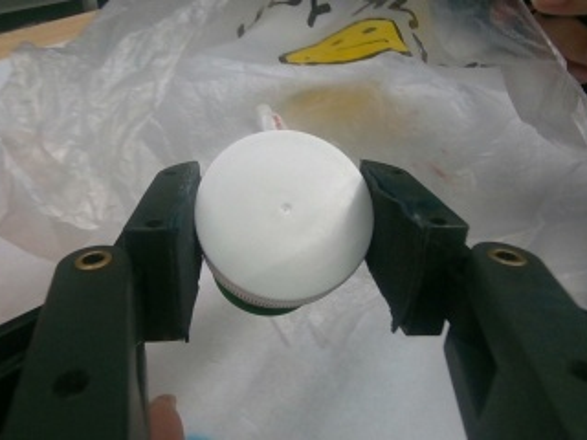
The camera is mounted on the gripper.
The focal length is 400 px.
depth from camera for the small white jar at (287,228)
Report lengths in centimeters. About 8.2 cm
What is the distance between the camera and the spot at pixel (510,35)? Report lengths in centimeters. About 23.4 cm
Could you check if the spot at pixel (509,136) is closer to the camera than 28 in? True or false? True
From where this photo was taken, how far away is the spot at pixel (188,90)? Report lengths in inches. About 13.4 in
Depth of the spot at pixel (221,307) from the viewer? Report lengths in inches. About 8.6 in
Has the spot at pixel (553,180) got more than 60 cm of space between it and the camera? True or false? False
